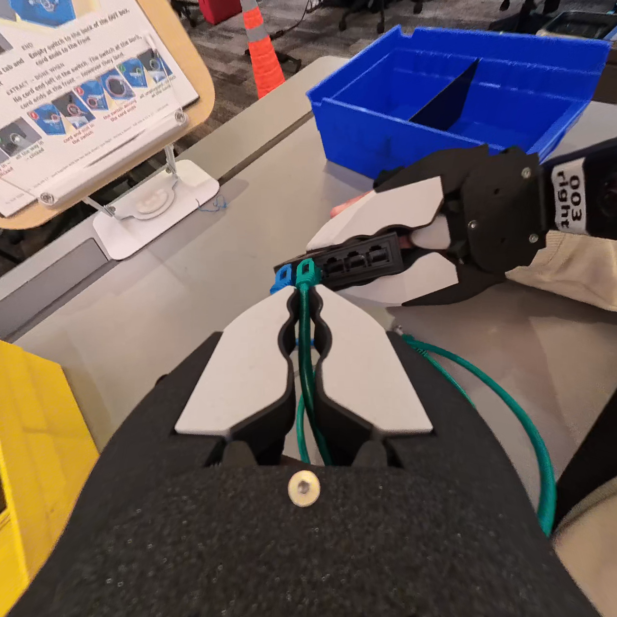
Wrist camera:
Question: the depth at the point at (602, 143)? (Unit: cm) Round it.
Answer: The depth is 12 cm.

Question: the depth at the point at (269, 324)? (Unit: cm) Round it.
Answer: The depth is 10 cm.

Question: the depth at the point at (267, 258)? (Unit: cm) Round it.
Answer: The depth is 37 cm.

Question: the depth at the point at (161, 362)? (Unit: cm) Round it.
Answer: The depth is 33 cm.

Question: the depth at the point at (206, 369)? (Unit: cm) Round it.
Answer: The depth is 8 cm.

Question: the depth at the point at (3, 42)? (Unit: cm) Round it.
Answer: The depth is 27 cm.

